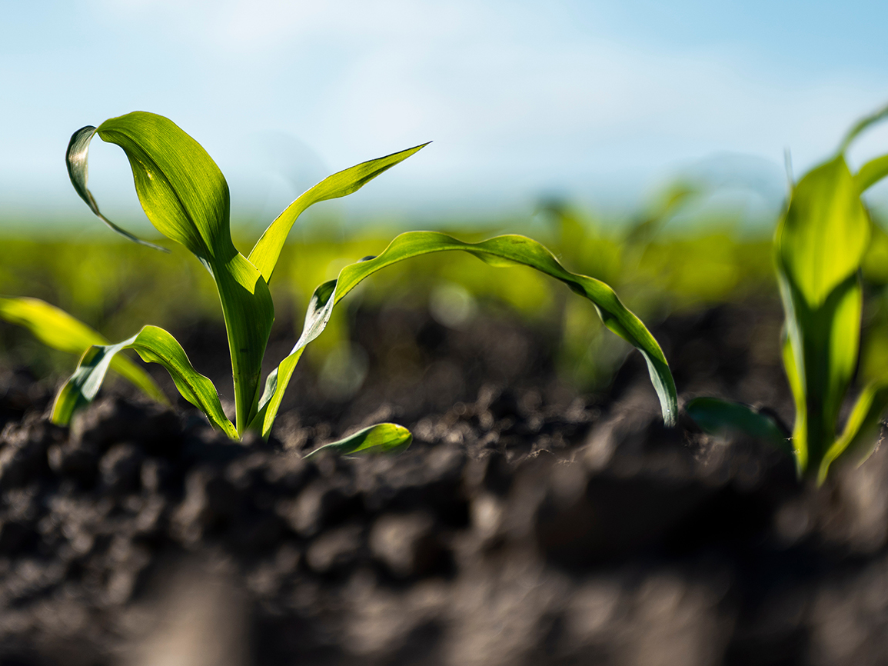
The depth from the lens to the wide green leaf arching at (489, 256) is 25.4 centimeters.
